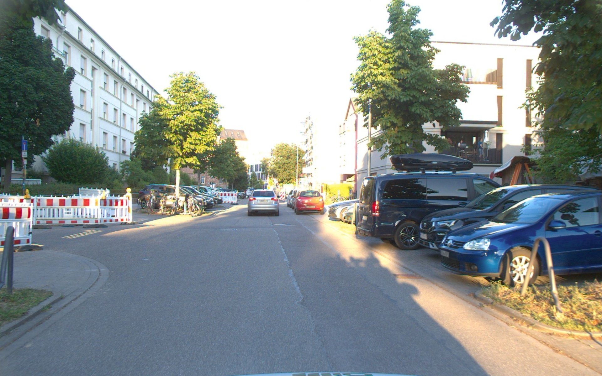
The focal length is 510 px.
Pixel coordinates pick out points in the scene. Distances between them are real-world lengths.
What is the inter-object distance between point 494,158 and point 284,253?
30.5 metres

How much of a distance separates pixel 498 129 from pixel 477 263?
32.9 metres

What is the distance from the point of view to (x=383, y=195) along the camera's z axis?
13058 millimetres

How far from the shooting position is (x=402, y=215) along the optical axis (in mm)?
13027

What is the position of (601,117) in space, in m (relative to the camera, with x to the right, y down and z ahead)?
(4.10, -0.89, 7.03)

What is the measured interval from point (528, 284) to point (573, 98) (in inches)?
113

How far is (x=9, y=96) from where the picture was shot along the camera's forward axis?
2358cm

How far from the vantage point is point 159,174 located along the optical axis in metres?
59.9

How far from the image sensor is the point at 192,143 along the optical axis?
27.7 meters

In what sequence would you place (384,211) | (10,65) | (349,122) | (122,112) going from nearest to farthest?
1. (384,211)
2. (10,65)
3. (122,112)
4. (349,122)

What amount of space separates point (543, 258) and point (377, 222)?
17.2ft

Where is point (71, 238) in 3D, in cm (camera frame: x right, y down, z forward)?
(-707, 156, 1526)

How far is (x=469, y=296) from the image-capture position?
300 inches

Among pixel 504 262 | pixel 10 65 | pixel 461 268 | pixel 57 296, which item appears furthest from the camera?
pixel 10 65

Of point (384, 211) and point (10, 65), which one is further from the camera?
point (10, 65)

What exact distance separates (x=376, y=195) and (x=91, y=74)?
4392cm

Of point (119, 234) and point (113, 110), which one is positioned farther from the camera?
point (113, 110)

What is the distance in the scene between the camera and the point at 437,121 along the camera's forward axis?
17.9m

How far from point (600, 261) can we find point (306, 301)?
193 inches

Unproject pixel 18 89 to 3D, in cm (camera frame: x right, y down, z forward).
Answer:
(-1342, -425, 2364)

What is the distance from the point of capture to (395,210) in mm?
13009

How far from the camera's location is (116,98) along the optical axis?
57.9 meters
